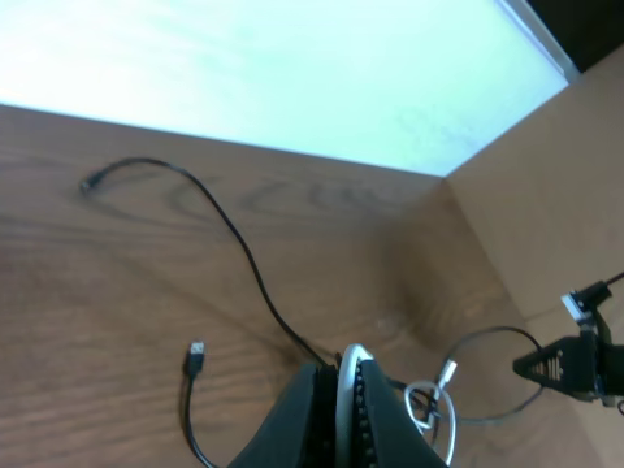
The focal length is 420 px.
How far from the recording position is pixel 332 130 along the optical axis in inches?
26.93

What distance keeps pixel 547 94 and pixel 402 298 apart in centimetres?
58.6

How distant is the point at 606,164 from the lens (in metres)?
0.829

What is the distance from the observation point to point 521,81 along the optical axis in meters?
0.787

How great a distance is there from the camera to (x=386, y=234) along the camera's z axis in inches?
29.98

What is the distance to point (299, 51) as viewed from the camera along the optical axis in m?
0.505

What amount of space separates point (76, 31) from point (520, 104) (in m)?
0.830

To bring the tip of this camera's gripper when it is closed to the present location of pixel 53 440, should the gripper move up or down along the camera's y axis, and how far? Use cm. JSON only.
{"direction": "down", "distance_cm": 11.4}

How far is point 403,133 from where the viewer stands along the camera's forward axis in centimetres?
79.0

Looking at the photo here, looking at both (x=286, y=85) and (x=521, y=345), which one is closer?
(x=286, y=85)

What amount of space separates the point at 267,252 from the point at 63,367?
25.8 cm

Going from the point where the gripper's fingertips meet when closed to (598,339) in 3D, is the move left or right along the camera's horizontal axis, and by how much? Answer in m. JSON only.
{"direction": "right", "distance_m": 0.315}

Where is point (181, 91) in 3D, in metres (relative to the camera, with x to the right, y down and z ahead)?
(-0.148, -0.162, 0.490)

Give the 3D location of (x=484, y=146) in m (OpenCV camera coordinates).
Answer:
(0.424, -0.216, 1.011)

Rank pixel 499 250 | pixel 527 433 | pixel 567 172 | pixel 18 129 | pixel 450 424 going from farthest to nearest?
1. pixel 499 250
2. pixel 567 172
3. pixel 527 433
4. pixel 450 424
5. pixel 18 129

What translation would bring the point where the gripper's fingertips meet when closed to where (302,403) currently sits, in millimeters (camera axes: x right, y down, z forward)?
(-7, -5, -23)

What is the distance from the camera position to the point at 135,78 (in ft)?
1.479

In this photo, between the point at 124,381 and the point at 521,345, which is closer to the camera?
the point at 124,381

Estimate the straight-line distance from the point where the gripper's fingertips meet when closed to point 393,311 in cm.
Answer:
57.8

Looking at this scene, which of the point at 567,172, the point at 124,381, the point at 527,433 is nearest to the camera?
the point at 124,381

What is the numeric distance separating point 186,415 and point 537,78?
2.762 feet

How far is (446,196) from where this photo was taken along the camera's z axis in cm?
104.1

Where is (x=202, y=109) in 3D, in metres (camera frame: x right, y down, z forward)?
(-0.134, -0.153, 0.529)

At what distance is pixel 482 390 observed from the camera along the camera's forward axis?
0.704 meters

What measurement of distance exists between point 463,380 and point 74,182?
0.619 metres

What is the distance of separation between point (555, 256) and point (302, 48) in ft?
2.451

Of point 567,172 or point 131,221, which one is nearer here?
point 131,221
